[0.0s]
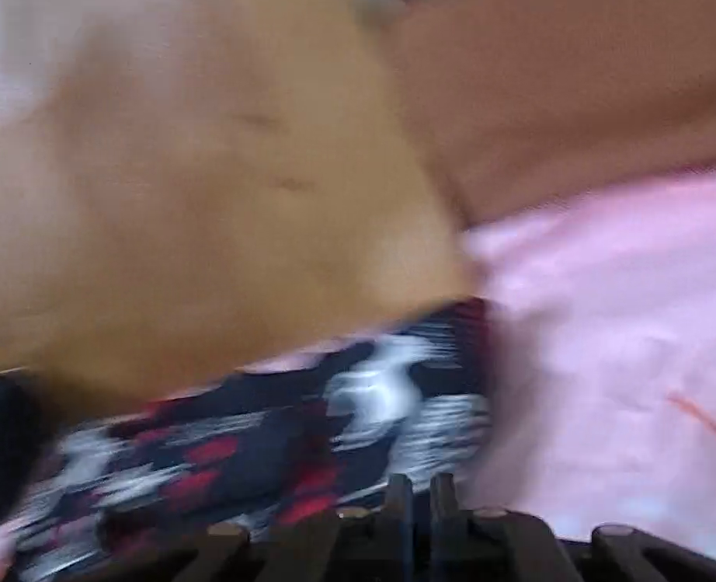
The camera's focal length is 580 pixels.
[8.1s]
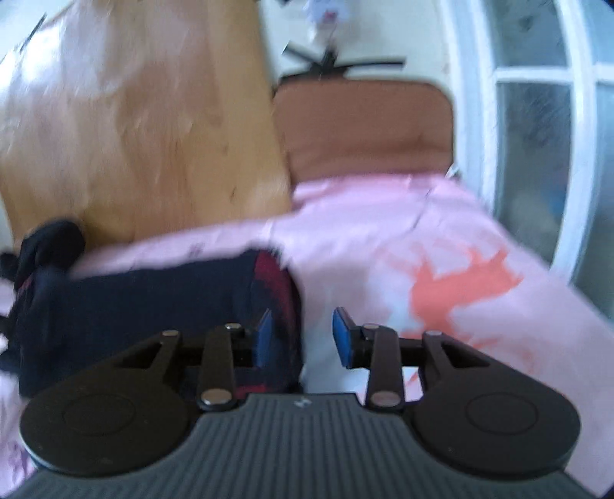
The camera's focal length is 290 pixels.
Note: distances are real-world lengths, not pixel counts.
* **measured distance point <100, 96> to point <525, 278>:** 0.77 m
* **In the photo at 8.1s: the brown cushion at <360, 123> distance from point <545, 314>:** 0.43 m
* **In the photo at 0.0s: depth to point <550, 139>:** 0.40 m
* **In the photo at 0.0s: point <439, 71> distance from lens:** 0.40 m
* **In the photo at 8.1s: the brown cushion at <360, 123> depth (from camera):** 0.48 m
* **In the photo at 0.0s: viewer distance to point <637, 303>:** 0.39 m
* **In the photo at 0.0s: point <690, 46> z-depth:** 0.36 m
